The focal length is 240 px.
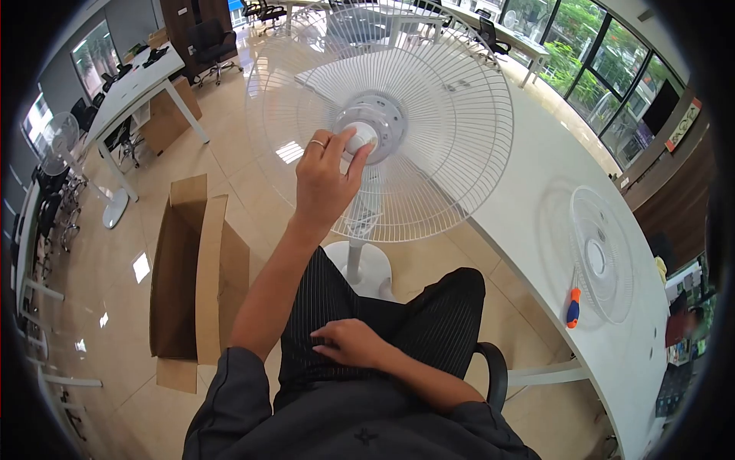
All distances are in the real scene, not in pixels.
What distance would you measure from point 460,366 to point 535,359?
1.180 m

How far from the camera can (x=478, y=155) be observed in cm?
34.3

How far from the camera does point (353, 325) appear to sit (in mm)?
380

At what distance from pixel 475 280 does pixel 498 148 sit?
467 millimetres

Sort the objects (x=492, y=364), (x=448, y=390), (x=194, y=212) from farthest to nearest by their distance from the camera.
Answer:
(x=194, y=212), (x=492, y=364), (x=448, y=390)

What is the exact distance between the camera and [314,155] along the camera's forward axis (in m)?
0.248

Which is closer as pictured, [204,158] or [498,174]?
[498,174]

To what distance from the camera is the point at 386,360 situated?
1.145 feet

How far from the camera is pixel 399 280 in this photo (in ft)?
4.100

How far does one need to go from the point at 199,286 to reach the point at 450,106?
84.4 centimetres

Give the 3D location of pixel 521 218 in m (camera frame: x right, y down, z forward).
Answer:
(0.436, -0.037, 0.548)

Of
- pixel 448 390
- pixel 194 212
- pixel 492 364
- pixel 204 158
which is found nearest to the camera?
pixel 448 390

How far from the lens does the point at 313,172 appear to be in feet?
0.804

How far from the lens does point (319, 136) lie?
0.853 ft

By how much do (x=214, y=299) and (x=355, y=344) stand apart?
531 millimetres

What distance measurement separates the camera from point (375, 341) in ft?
1.210

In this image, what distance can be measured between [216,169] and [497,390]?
205.5 cm

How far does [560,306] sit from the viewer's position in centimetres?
40.5

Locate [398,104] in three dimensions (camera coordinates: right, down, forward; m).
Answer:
(0.055, -0.205, 0.338)

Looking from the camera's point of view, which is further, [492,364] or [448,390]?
[492,364]

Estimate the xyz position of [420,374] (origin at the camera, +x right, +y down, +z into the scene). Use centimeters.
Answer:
(9.4, 24.1, 33.9)

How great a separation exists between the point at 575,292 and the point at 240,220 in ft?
5.466
